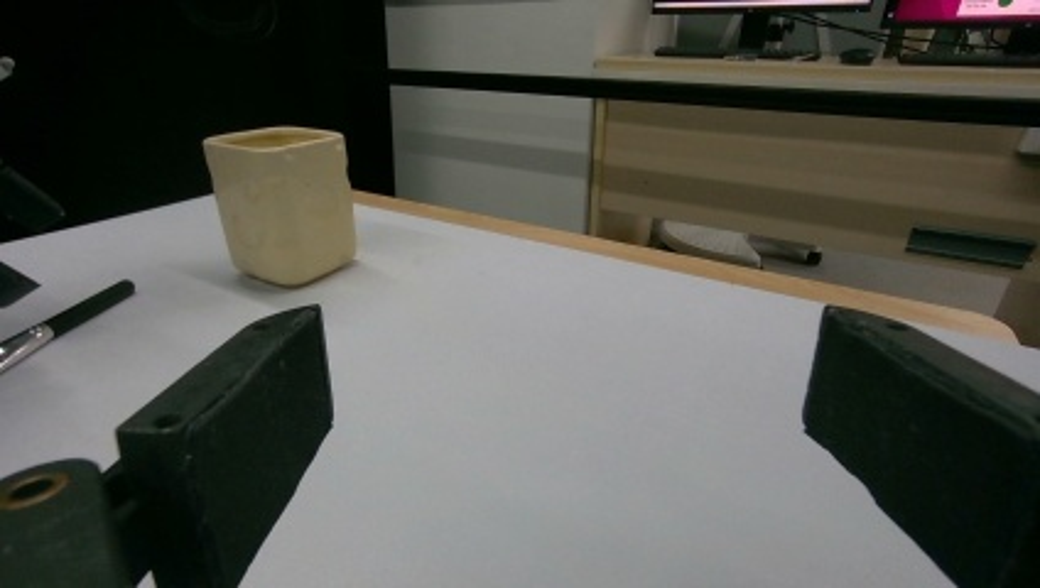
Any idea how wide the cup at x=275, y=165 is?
about 9.6 cm
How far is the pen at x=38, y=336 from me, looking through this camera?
about 33.6 cm
